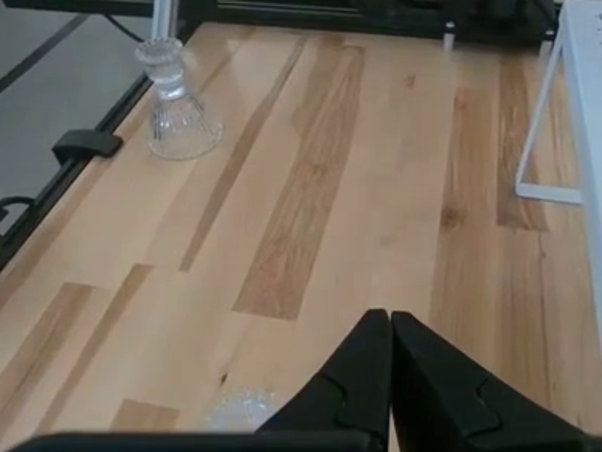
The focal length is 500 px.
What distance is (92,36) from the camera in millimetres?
2507

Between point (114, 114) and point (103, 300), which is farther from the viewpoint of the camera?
point (114, 114)

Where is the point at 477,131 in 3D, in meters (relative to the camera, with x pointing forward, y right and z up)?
(0.468, 0.166, 0.089)

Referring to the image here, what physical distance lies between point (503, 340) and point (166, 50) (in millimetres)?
346

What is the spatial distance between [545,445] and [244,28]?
65.9cm

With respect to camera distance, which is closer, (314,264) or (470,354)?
(470,354)

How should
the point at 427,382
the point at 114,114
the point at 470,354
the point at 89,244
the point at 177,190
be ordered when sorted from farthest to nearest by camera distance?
the point at 114,114 > the point at 177,190 > the point at 89,244 > the point at 470,354 > the point at 427,382

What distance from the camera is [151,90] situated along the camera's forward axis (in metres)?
0.554

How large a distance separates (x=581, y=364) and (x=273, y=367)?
194 mm

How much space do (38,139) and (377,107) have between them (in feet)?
5.969

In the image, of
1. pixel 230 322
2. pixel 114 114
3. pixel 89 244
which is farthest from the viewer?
pixel 114 114

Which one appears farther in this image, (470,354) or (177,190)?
(177,190)

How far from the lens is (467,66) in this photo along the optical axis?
0.545 metres

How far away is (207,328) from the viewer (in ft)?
1.135

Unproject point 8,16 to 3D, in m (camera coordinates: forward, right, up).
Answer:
(2.715, -1.471, 1.057)

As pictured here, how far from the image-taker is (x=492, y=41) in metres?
0.561

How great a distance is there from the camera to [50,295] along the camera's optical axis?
375mm

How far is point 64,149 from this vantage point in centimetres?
48.7

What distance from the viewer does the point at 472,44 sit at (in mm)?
577

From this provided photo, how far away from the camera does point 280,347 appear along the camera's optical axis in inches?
13.02

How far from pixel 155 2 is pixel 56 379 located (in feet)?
1.406

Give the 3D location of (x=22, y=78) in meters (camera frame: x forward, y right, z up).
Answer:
(2.291, -1.190, 0.631)

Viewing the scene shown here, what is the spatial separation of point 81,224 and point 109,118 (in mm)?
144
